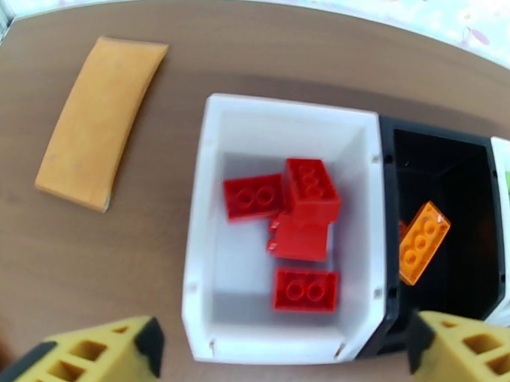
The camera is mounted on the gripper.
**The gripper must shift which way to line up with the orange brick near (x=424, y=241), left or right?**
Right

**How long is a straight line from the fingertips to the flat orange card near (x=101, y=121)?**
Around 0.251 m

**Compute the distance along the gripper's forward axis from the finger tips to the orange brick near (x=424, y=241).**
Around 0.130 m

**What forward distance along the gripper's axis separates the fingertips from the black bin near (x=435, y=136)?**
Around 0.153 m

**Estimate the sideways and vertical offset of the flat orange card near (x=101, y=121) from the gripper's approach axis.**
Left 0.161 m, up 0.021 m

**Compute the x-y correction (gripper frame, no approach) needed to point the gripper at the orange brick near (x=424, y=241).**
Right 0.120 m, down 0.065 m

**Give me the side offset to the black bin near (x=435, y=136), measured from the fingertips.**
Right 0.121 m

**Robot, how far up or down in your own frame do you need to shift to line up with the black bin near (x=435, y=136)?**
Up 0.017 m

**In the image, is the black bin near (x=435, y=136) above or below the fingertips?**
Above

